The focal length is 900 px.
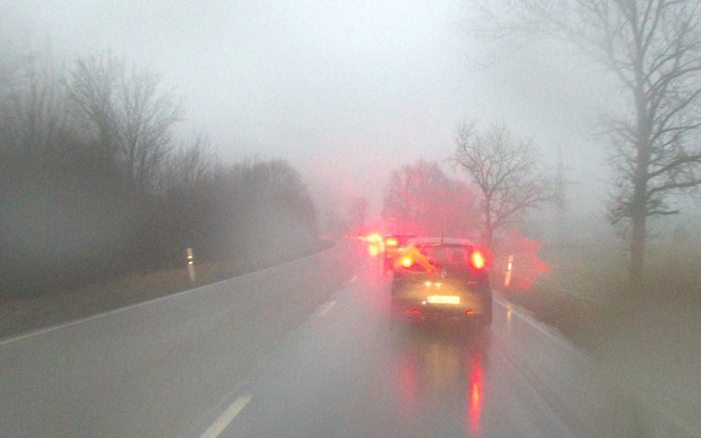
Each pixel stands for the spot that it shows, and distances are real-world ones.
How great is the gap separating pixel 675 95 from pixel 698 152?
2449 millimetres

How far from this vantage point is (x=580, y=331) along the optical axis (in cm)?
1464

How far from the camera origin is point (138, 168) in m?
72.4

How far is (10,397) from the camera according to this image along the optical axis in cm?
861

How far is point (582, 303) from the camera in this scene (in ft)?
53.2

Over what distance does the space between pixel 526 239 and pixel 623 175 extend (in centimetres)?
369

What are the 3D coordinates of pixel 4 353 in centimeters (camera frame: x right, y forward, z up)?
(-424, 1146, -158)

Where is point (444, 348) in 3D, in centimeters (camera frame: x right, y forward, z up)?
(144, 1360, -188)

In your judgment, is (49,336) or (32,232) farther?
(32,232)

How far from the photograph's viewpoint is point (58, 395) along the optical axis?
343 inches

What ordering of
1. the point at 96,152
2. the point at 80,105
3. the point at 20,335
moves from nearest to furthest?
the point at 20,335, the point at 80,105, the point at 96,152

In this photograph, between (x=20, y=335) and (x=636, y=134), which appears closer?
(x=20, y=335)

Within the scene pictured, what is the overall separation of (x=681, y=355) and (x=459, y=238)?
4006 mm

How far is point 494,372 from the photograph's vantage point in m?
13.6

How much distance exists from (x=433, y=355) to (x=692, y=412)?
19.4 feet

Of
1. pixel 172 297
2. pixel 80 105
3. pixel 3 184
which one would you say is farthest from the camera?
pixel 80 105

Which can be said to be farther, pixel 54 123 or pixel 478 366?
pixel 54 123

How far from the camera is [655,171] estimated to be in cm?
2620

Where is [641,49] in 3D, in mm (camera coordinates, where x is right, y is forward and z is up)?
(8552, 25946, 4750)

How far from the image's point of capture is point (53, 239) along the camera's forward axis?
2522cm

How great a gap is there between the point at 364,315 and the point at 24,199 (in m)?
13.7

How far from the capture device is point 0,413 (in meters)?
7.74

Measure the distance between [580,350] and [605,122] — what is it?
16.5 metres
